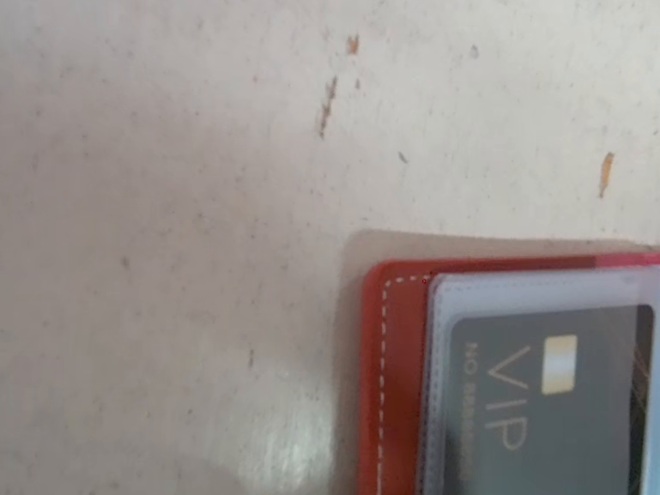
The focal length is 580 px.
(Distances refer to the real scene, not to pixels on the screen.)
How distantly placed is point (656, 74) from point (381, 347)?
3.54 inches

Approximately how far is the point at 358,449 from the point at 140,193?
5.8cm

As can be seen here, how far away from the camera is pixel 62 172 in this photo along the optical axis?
3.48 inches

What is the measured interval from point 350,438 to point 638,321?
0.066 meters

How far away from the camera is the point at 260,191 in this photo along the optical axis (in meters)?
0.098

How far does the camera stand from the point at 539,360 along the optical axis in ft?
0.355

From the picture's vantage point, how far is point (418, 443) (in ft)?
0.335

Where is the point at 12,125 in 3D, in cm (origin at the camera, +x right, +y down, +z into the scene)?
(-4.3, -1.6, 8.6)

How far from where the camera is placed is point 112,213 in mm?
91

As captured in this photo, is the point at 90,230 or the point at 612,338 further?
the point at 612,338

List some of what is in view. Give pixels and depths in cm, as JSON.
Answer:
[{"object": "red-brown card holder", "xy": [390, 420], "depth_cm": 10.1}]

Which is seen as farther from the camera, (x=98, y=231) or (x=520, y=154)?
(x=520, y=154)

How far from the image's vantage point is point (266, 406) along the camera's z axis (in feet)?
0.337

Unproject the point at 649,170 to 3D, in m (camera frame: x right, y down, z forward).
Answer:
(0.076, -0.017, 0.128)

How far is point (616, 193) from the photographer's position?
4.93 inches

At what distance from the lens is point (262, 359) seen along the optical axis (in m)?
0.101

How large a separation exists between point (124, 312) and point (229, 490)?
0.034 m

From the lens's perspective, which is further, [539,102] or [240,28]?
[539,102]
